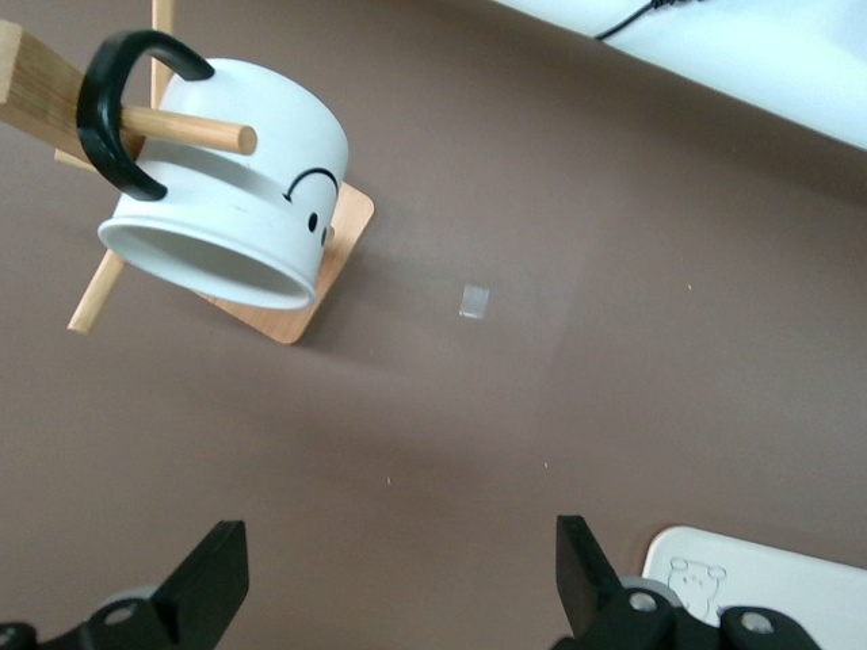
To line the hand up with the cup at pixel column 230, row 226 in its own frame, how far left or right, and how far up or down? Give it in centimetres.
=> The in-plane displacement from the gripper axis to the cup at pixel column 230, row 226 amounts to 7.1 cm left and 9.9 cm up.
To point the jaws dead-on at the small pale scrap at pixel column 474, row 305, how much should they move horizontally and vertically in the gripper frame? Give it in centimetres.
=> The gripper should go 4.5 cm right and 5.7 cm up.
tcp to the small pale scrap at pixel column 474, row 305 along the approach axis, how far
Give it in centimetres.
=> Still 34.8 cm.
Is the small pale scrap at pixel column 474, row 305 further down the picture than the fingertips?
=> No.
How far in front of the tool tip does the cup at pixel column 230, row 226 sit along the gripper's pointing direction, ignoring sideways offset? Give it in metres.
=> Approximately 0.049 m.
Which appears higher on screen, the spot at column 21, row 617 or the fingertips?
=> The fingertips are higher in the photo.
